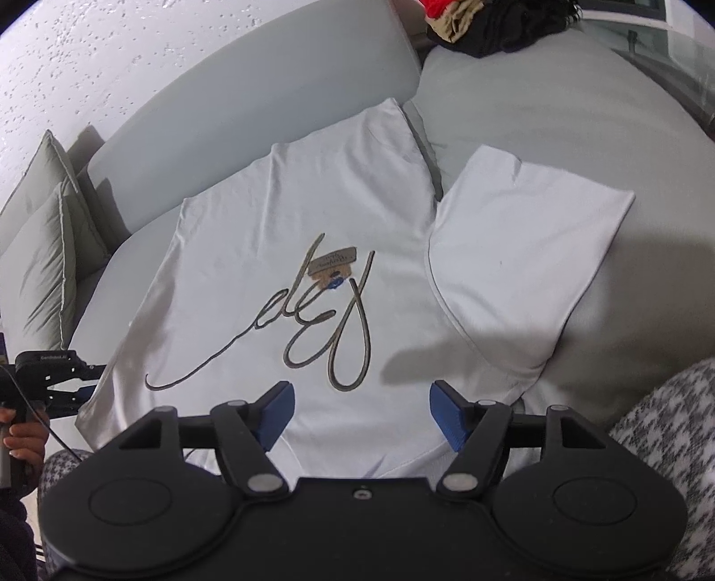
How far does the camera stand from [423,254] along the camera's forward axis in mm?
264

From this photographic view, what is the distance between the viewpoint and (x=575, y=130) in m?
0.191

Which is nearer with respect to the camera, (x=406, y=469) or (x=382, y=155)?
(x=406, y=469)

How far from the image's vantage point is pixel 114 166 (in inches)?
23.11

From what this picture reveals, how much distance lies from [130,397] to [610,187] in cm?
46.0

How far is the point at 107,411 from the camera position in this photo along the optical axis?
271 millimetres

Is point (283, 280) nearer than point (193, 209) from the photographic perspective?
Yes

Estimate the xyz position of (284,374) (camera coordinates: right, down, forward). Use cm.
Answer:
(-6.2, 5.0, 24.9)

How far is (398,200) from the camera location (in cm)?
31.9

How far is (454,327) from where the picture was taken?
21.7 cm

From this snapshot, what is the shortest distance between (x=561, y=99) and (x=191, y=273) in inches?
18.78

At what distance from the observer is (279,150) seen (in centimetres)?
49.8

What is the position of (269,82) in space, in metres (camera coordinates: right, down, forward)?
(-0.169, -0.398, 0.466)

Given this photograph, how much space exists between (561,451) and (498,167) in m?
0.240

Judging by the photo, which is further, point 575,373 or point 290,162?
point 290,162

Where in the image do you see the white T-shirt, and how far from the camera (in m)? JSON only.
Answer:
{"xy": [277, 250], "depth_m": 0.350}

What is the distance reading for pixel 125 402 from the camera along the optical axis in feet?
0.917

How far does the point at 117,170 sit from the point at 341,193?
25.94 inches
